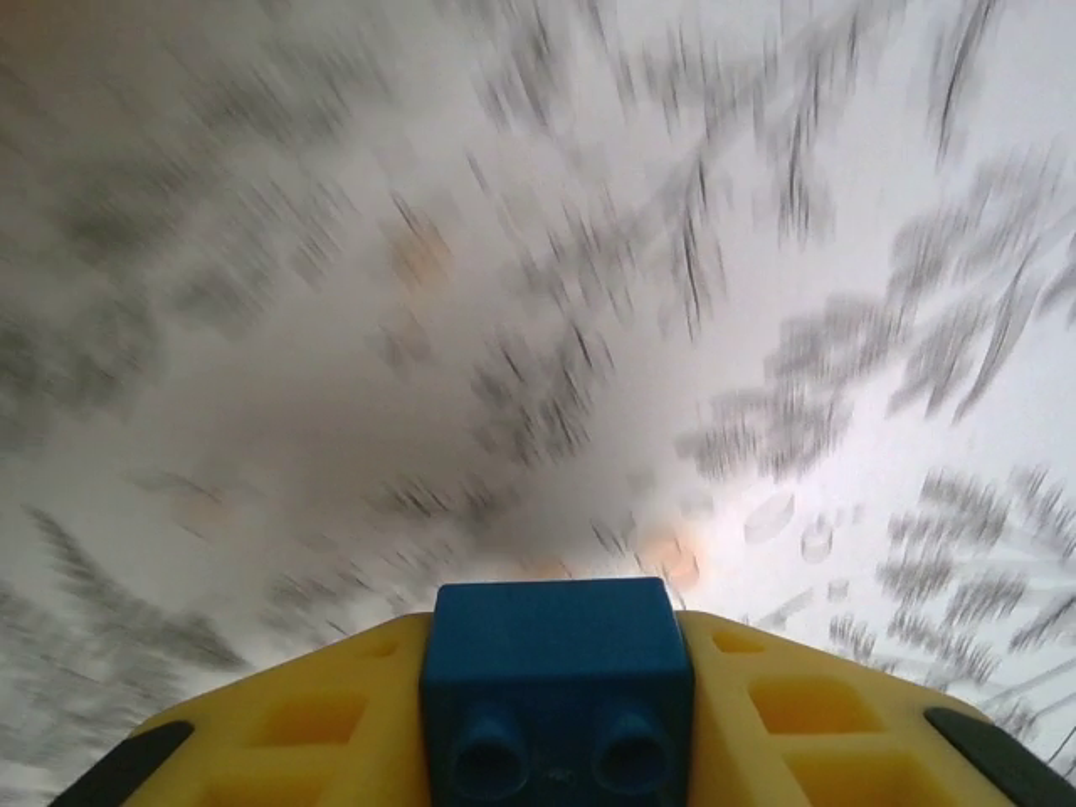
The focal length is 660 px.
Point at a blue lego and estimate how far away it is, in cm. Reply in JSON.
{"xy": [559, 685], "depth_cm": 7.3}
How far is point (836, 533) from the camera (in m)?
0.130
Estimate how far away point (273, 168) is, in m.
0.113
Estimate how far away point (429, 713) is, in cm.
7.4
